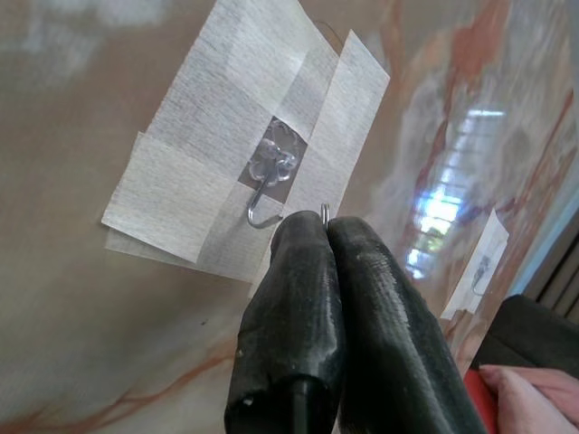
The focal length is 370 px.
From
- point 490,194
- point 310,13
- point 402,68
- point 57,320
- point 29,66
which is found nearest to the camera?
point 29,66

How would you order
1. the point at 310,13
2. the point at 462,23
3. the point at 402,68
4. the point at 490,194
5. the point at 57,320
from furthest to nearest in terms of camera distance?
the point at 490,194, the point at 462,23, the point at 402,68, the point at 310,13, the point at 57,320

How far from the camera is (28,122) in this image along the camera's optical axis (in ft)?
0.28

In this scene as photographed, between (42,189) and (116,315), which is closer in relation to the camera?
(42,189)

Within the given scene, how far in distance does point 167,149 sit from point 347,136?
0.08 m

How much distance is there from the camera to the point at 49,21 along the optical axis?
0.275ft

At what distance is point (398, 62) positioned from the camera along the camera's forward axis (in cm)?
17.2

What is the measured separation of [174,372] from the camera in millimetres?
145

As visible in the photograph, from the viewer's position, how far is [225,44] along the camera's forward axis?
11.3 cm

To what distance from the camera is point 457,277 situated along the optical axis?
0.35 meters

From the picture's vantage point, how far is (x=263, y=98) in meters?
0.13

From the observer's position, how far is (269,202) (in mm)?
144

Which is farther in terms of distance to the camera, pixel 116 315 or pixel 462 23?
pixel 462 23

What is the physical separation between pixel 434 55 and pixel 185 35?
143 millimetres

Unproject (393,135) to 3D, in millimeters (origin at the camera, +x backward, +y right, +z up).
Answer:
(-191, 56, 39)

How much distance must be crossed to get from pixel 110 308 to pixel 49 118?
0.199ft

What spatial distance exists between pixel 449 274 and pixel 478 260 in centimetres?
6.3

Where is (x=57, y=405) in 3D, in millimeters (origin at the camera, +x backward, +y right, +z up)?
(-116, -74, -63)

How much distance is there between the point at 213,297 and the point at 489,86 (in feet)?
0.77

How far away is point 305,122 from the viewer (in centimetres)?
14.4

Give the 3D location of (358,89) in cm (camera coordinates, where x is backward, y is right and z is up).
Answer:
(-15.9, 3.1, 5.2)

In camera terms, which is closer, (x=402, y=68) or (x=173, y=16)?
(x=173, y=16)

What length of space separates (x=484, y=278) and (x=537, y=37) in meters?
0.25
